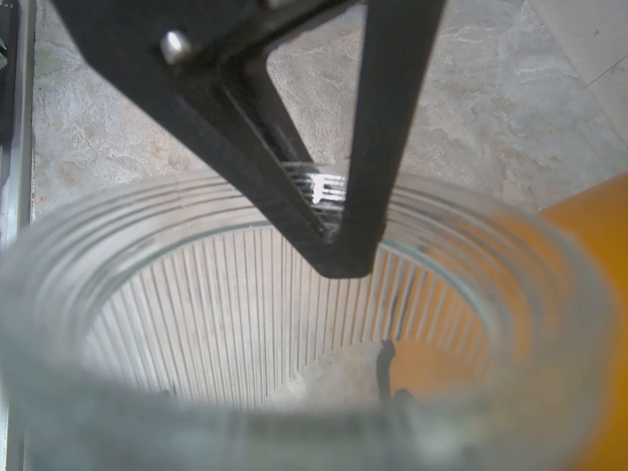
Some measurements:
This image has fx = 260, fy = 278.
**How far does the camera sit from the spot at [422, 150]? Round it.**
Roughly 35 centimetres from the viewpoint.

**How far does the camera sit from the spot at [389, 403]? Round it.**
Roughly 24 centimetres from the viewpoint.

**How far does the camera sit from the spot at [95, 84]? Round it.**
Roughly 29 centimetres from the viewpoint.

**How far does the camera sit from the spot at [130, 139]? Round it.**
Roughly 27 centimetres from the viewpoint.

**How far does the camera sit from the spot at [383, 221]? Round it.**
Roughly 9 centimetres from the viewpoint.

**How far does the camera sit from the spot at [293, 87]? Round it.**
Roughly 34 centimetres from the viewpoint.

